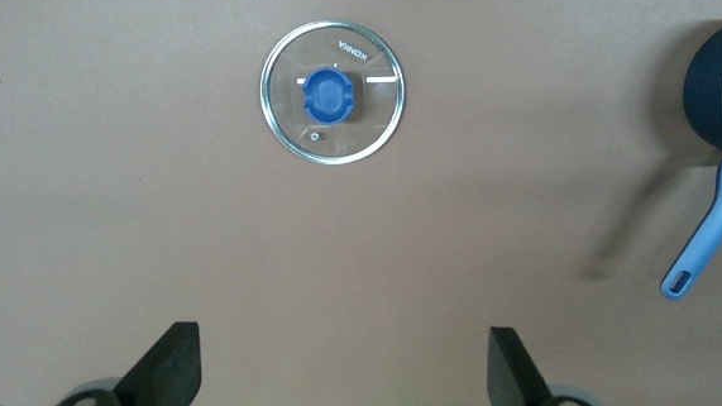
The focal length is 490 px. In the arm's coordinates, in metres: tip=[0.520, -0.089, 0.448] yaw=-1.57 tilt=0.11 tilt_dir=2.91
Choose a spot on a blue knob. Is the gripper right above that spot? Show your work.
Blue knob: at (328, 87)
Spot straight below the gripper: (376, 150)
Offset right in the picture ≈ -0.051 m
Offset up in the picture ≈ 0.079 m
Picture right, in the arm's axes = (cos(yaw), sin(yaw)) = (cos(-1.57), sin(-1.57)) = (0.001, -1.000)
Picture up, in the arm's axes = (-sin(yaw), cos(yaw)) = (1.000, 0.001)
Move = offset right × picture right + offset up × picture up = -0.051 × (0.001, -1.000) + 0.079 × (1.000, 0.001) = (0.079, 0.051) m
New position = tip + move = (0.520, -0.089) + (0.079, 0.051) = (0.599, -0.038) m
Distance to move = √(0.079² + 0.051²) = 0.094 m
Lined up (within 0.02 m)? 0.094 ≥ 0.02, so no
